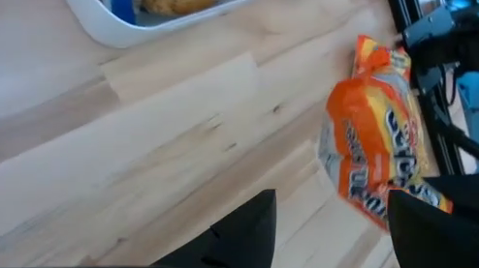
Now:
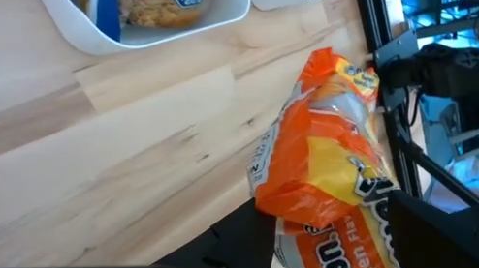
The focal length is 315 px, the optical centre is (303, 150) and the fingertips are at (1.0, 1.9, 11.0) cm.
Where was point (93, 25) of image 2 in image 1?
[109, 12]
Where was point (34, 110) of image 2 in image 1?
[63, 104]
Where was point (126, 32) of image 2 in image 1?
[142, 18]
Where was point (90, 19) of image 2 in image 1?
[105, 6]
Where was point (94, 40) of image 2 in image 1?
[113, 29]
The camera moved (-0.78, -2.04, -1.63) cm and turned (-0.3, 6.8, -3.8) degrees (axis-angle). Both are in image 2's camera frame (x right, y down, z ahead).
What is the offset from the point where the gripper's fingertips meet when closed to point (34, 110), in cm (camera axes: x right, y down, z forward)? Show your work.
Match in image 1: (63, 104)
Lens distortion: small
Without the rotation = (63, 104) rotated by (0.3, -6.8, 3.8) degrees = (2, 78)
Disparity in x = 2 - 34 = -32 px
Pixels from centre = 2 - 303 = -301 px
Depth = (focal length * move right - pixels from centre * move ahead) / disparity = (315 * (-0.78) - (-301) * (-1.63)) / (-32) = (-245.7 - 490.63) / (-32) = -736.33 / (-32) = 23.0 cm
Right of the camera: about -19.9 cm
Down from the camera: about -3.0 cm
From the fingertips = (right, down, depth) - fingertips = (-19.9, -3.0, 23.0) - (1.0, 1.9, 11.0) = (-20.9, -4.9, 12.0) cm
Between the fingers? no
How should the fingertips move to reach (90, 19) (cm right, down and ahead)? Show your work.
Match in image 1: (105, 6)
Lens distortion: small
Without the rotation = (105, 6) rotated by (0.3, -6.8, 3.8) degrees = (59, -24)
Disparity in y = -24 - 19 = -43 px
Pixels from centre = -24 - 150 = -174 px
Depth = (focal length * move down - pixels from centre * move ahead) / disparity = (315 * (-2.04) - (-174) * (-1.63)) / (-43) = (-642.6 - 283.62) / (-43) = -926.22 / (-43) = 21.5 cm
Right of the camera: about -14.7 cm
Down from the camera: about -9.1 cm
From the fingertips = (right, down, depth) - fingertips = (-14.7, -9.1, 21.5) - (1.0, 1.9, 11.0) = (-15.7, -11.0, 10.5) cm
Between the fingers? no
